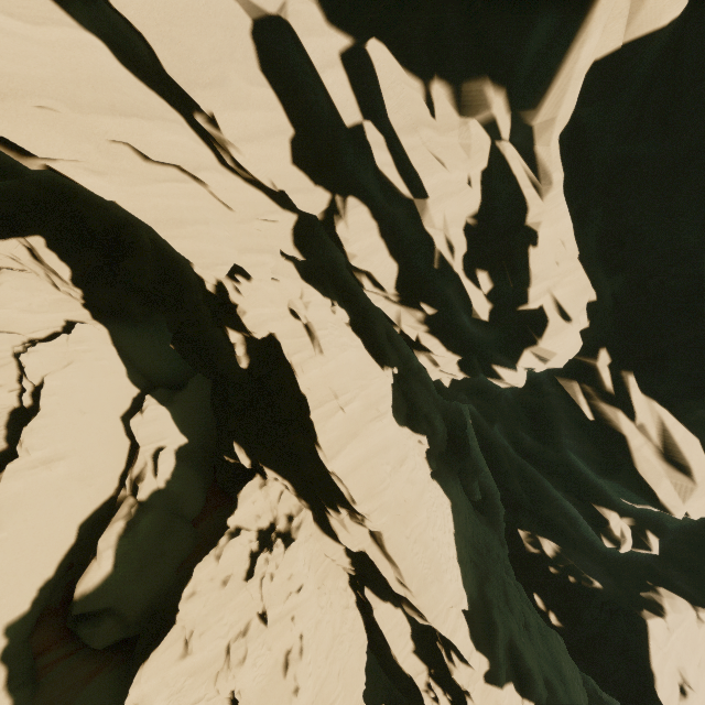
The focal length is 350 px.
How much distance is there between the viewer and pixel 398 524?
14828 millimetres

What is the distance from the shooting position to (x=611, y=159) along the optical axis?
458 inches

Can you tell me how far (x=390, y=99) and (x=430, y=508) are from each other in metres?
17.0

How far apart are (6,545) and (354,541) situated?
11.6 m

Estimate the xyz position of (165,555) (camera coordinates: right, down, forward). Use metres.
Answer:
(-7.06, 7.69, 13.34)

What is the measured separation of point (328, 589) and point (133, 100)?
17.3 metres

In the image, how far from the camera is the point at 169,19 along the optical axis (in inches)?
280

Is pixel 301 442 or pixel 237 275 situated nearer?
pixel 237 275

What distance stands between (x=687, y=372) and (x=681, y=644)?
1203 centimetres

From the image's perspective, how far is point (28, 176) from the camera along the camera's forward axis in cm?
1235

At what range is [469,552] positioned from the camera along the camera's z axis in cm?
1959

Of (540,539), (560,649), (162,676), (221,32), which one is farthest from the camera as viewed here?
(560,649)

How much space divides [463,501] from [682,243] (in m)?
16.9

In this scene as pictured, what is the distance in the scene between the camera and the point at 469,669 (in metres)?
15.5

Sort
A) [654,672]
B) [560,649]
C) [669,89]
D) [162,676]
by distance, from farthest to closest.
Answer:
[560,649] > [654,672] > [669,89] > [162,676]

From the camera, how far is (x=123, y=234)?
15750mm

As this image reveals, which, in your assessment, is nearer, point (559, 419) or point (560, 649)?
point (559, 419)

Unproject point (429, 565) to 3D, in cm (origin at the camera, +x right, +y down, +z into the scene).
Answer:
(340, 945, 1563)

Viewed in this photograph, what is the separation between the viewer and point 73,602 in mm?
10891

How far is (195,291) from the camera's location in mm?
14203

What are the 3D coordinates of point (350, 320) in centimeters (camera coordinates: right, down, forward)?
(-7, -132, 1430)

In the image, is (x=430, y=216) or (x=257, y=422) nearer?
(x=430, y=216)

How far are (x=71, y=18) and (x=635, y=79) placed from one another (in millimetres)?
13346
